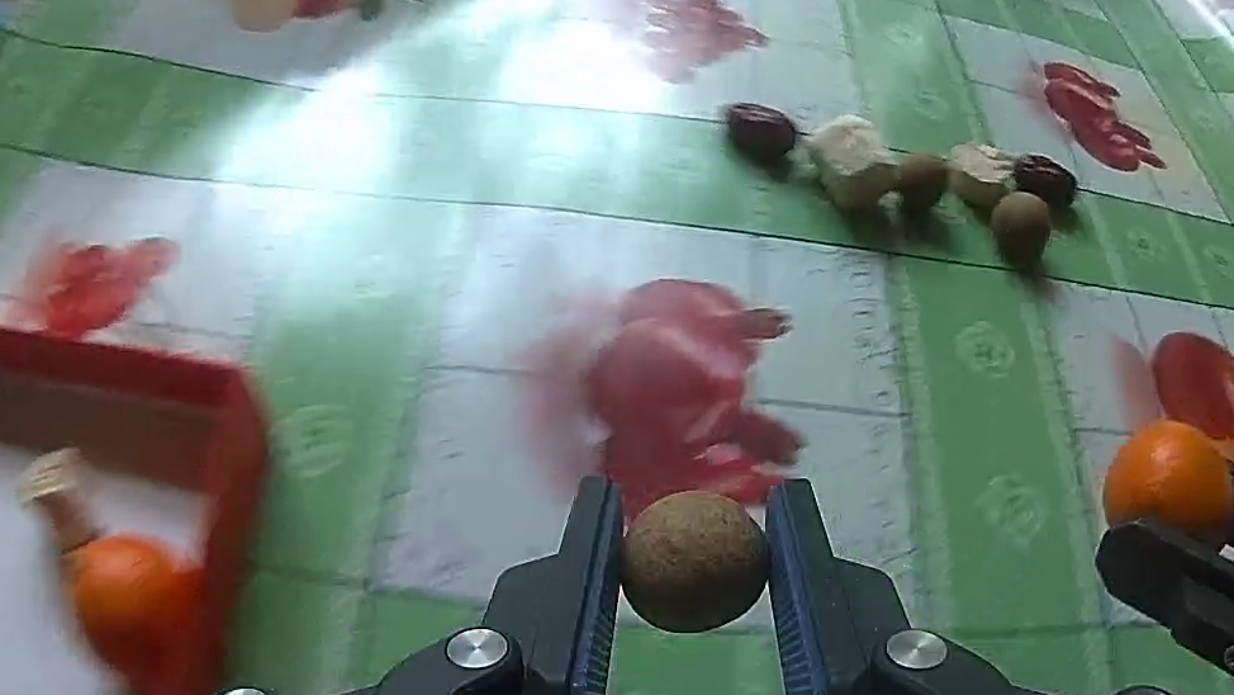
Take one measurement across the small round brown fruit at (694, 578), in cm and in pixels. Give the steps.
Actual span ≈ 2.1 cm
Edges: (694, 491), (694, 633)
Apparent span = 633 - 491 = 142 px
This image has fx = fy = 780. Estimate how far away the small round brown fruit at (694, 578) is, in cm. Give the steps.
Distance from the camera = focal length * actual span / apparent span = 780 * 2.1 / 142 = 11.5 cm
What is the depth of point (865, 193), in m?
0.272
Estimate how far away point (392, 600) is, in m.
0.176
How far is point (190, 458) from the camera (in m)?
0.182
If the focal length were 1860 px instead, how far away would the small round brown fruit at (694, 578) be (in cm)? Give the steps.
Distance from the camera = focal length * actual span / apparent span = 1860 * 2.1 / 142 = 27.5 cm
